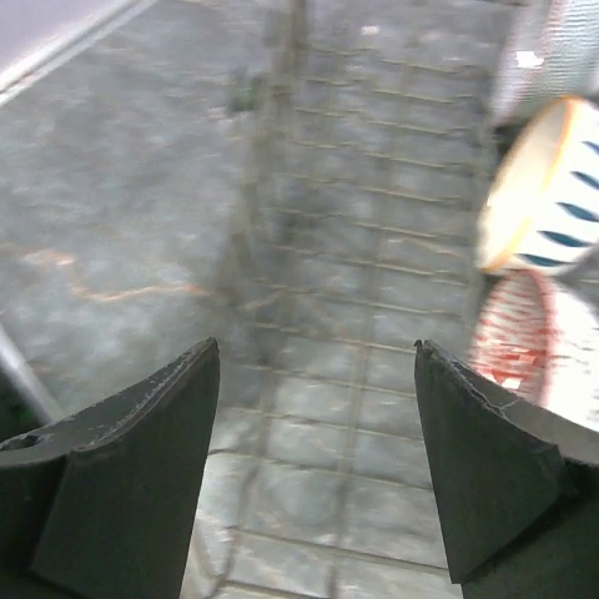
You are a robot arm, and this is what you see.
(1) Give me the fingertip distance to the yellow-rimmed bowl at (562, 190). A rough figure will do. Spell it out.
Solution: one hundred seventy-one millimetres
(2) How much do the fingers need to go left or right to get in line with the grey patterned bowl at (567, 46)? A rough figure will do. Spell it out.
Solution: right by one hundred forty-three millimetres
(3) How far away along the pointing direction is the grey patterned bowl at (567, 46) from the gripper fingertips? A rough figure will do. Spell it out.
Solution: two hundred four millimetres
